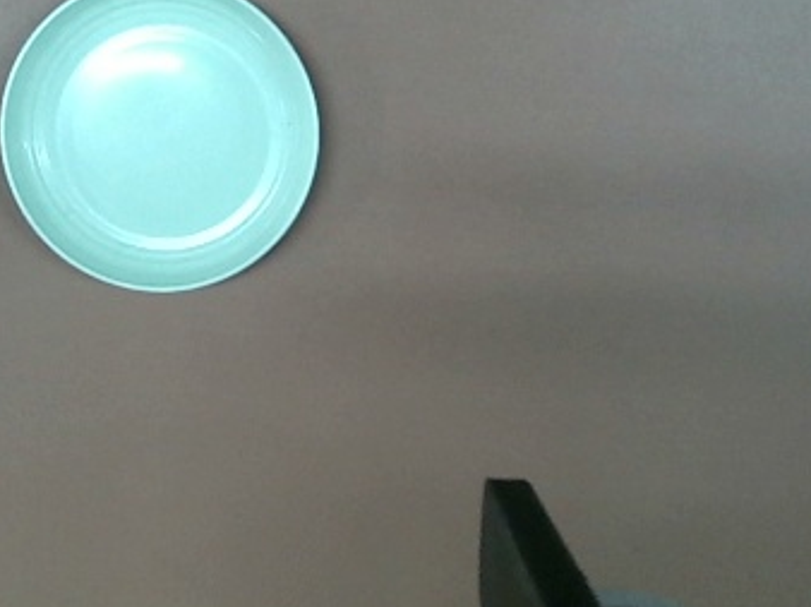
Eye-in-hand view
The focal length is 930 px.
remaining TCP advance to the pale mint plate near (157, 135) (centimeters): 43.9
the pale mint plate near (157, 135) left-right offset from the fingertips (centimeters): left 6.2
